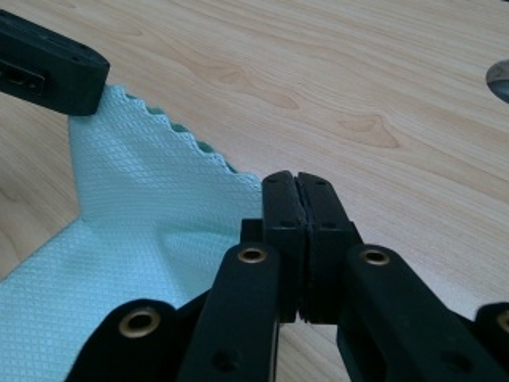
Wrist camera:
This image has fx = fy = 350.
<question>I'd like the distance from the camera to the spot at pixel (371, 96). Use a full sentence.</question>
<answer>The distance between the lens and the spot at pixel (371, 96) is 22 cm.</answer>
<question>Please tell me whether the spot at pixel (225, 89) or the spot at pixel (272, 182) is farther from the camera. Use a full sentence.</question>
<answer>When the spot at pixel (225, 89) and the spot at pixel (272, 182) are compared by camera distance, the farther is the spot at pixel (225, 89).</answer>
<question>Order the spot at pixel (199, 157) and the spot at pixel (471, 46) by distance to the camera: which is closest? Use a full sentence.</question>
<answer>Between the spot at pixel (471, 46) and the spot at pixel (199, 157), the nearer to the camera turns out to be the spot at pixel (199, 157).</answer>
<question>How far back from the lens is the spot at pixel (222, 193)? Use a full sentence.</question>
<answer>The spot at pixel (222, 193) sits 11 cm from the camera.</answer>
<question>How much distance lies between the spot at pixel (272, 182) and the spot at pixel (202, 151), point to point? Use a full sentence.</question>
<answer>The spot at pixel (272, 182) and the spot at pixel (202, 151) are 3 cm apart.</answer>
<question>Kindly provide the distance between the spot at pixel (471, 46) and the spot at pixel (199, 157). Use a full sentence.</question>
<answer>The vector from the spot at pixel (471, 46) to the spot at pixel (199, 157) has a length of 23 cm.</answer>
